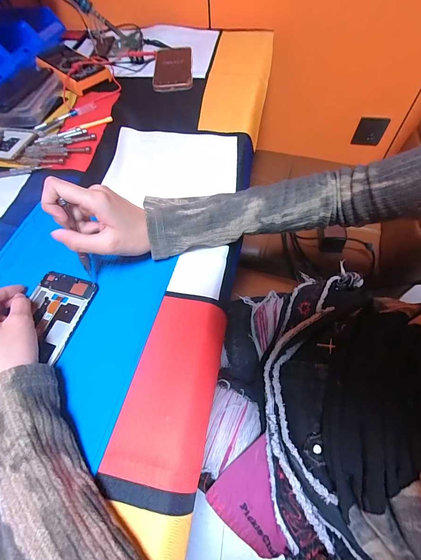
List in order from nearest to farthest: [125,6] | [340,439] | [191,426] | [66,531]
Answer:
[66,531], [191,426], [340,439], [125,6]

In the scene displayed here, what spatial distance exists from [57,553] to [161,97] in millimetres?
635

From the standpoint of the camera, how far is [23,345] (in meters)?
0.250

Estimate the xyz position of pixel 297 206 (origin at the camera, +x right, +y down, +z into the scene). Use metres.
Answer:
(0.107, -0.091, 0.340)

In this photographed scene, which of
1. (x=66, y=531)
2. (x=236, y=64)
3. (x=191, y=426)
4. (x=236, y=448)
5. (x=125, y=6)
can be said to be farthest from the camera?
(x=125, y=6)

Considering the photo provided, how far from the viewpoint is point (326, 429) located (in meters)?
0.315

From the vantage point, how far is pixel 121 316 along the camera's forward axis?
0.318m

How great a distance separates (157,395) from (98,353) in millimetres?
81

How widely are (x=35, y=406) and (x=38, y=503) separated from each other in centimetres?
6.3

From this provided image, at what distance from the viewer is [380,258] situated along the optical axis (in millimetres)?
607

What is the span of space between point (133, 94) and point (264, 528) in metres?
0.731

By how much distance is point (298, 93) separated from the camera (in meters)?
0.882

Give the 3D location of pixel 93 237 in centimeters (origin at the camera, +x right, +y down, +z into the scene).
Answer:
(-11.2, -4.1, 26.6)

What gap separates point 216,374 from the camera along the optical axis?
0.938ft

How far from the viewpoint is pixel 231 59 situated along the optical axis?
559mm

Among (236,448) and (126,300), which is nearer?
(126,300)

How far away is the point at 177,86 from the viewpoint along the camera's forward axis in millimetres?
536

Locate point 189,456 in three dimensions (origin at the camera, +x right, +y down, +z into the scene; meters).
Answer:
(-0.018, 0.148, 0.248)

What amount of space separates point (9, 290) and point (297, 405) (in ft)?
1.149

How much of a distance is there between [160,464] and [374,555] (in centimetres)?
23.3

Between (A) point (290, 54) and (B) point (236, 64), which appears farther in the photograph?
(A) point (290, 54)

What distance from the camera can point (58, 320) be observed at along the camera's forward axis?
305 millimetres
